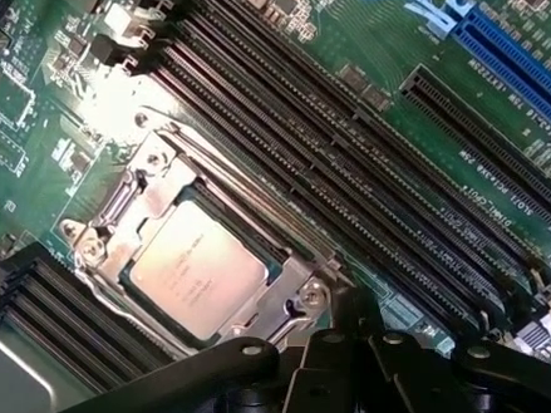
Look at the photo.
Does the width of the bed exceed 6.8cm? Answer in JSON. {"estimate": null}
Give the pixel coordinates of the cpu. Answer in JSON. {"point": [195, 264]}
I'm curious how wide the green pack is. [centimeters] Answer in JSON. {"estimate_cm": null}
